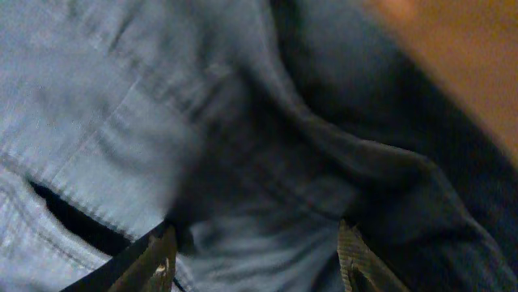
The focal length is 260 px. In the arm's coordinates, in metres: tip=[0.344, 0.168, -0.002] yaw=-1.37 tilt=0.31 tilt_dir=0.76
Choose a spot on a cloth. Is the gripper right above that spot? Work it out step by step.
Cloth: pixel (238, 118)
Spot straight below the gripper: (264, 215)
Error right in the image ≈ -0.011 m
Error up in the image ≈ 0.043 m
Image right, in the arm's axes = (cos(yaw), sin(yaw)) = (cos(-1.37), sin(-1.37)) = (0.199, -0.980)
Image up, in the arm's axes = (-sin(yaw), cos(yaw)) = (0.980, 0.199)
Move = error right × image right + error up × image up = -0.011 × (0.199, -0.980) + 0.043 × (0.980, 0.199) = (0.040, 0.019) m
Target = tip + move = (0.344, 0.168) + (0.040, 0.019) = (0.384, 0.187) m
Distance to move = √(0.040² + 0.019²) = 0.044 m
Lined up (within 0.02 m)? 0.044 ≥ 0.02, so no
